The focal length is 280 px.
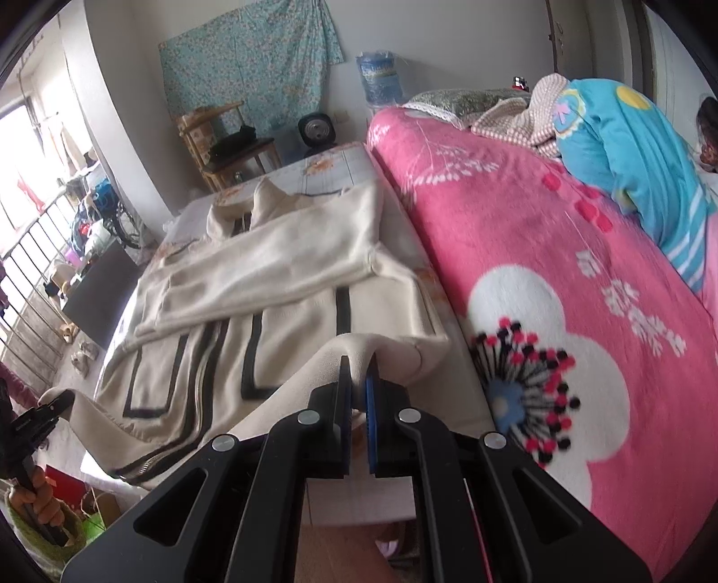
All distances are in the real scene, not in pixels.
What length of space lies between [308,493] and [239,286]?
0.879 ft

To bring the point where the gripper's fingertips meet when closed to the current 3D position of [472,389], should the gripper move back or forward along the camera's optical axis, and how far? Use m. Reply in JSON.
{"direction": "forward", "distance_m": 0.074}

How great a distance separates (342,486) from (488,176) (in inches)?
17.85

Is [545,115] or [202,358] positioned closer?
[202,358]

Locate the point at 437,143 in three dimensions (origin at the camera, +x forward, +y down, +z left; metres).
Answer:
(0.489, -0.317, -0.168)

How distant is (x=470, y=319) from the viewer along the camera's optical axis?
24.6 centimetres

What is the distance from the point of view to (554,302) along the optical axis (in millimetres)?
205

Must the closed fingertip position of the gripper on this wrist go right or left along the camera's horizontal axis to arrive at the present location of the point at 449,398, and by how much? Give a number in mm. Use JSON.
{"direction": "right", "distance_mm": 74}

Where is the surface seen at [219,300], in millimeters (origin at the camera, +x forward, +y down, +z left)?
(343, 4, 186)

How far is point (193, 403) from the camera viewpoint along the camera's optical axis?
0.254m

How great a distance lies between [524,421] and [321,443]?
17.1 cm

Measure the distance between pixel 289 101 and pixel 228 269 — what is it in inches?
72.75

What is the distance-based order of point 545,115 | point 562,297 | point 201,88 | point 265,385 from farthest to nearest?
point 201,88
point 545,115
point 265,385
point 562,297

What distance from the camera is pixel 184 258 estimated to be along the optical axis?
0.488 metres

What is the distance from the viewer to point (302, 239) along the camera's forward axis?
387 mm

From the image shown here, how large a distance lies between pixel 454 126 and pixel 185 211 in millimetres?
801

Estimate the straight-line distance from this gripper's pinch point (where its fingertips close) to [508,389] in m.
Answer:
0.137

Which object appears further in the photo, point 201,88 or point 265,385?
point 201,88

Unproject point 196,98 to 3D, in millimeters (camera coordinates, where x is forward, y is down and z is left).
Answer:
(1417, -1496, 1206)

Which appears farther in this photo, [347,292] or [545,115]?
[545,115]

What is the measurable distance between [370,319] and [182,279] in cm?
34.3

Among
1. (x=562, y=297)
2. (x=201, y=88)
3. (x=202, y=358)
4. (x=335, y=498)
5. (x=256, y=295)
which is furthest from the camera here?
(x=201, y=88)

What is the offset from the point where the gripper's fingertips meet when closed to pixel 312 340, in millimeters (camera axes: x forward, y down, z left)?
(159, 9, 48)

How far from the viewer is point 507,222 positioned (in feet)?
0.945

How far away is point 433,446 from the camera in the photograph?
0.063 m

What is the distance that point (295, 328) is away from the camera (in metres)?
0.298

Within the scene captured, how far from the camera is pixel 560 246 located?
0.814 ft
